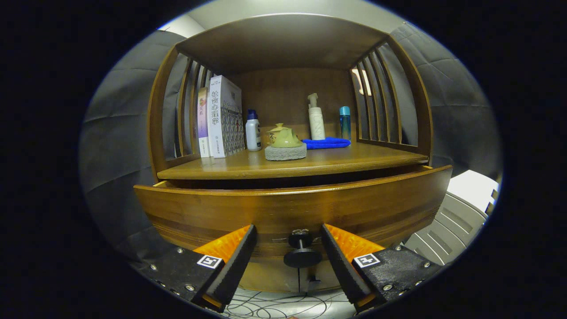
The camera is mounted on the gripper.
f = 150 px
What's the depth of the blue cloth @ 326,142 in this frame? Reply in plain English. In this image, the depth of the blue cloth @ 326,142 is roughly 36.2 centimeters.
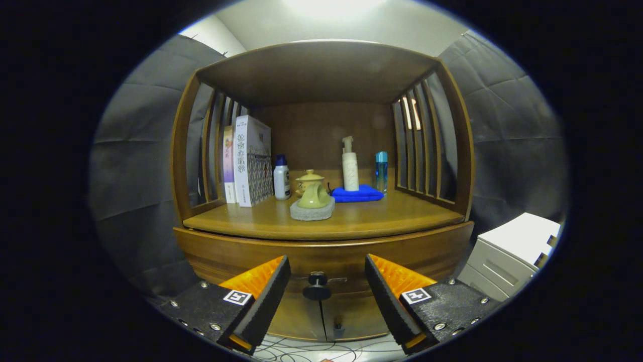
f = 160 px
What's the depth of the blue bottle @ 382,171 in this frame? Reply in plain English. In this image, the depth of the blue bottle @ 382,171 is roughly 45.9 centimeters.
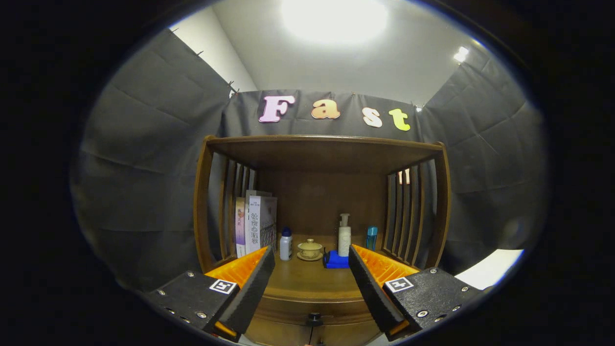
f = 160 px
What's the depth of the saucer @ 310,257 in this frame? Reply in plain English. In this image, the depth of the saucer @ 310,257 is roughly 45.0 centimeters.
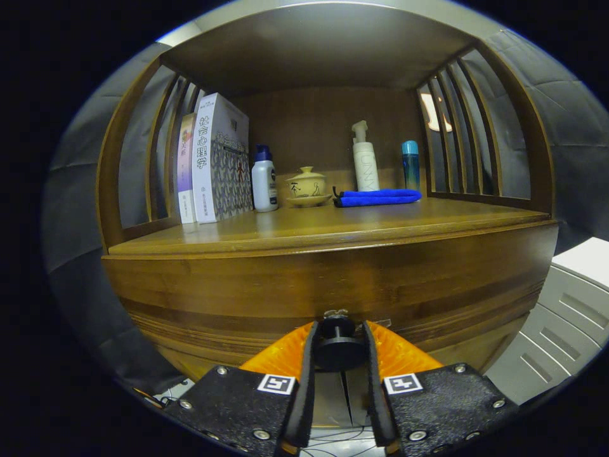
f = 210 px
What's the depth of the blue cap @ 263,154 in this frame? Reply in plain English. In this image, the depth of the blue cap @ 263,154 is roughly 35.2 centimeters.
